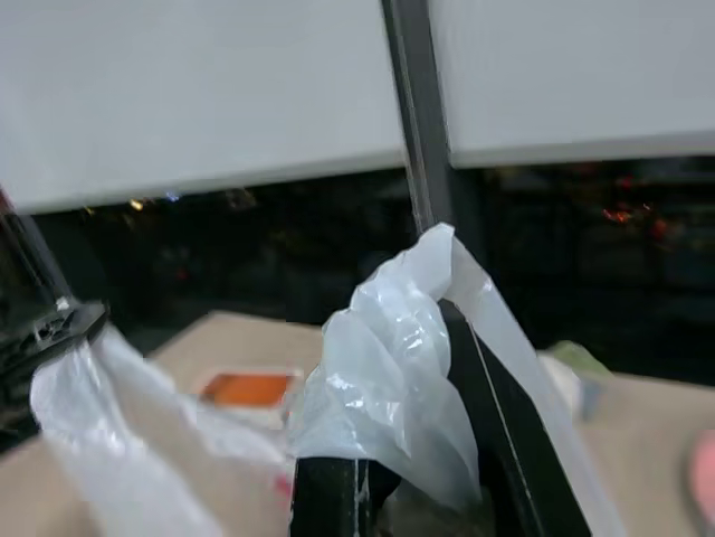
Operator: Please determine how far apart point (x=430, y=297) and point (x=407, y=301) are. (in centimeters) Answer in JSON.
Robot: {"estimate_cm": 0.5}
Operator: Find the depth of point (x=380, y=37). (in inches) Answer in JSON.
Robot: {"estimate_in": 25.8}
